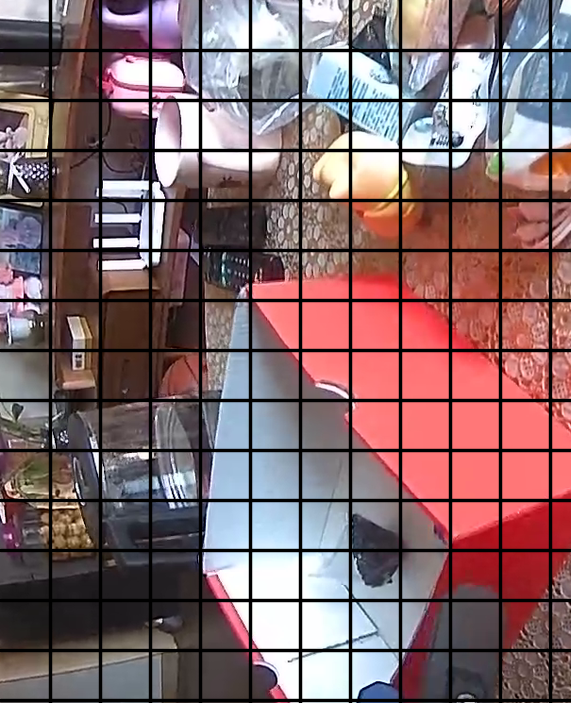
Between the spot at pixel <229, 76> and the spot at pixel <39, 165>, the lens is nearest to the spot at pixel <229, 76>.
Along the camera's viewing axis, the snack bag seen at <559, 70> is 0.238 meters out.
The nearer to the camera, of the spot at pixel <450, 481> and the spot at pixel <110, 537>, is the spot at pixel <450, 481>.
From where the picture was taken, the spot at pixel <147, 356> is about 2.091 meters away.
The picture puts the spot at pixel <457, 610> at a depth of 0.176 meters.
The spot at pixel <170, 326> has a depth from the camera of 2.303 meters.
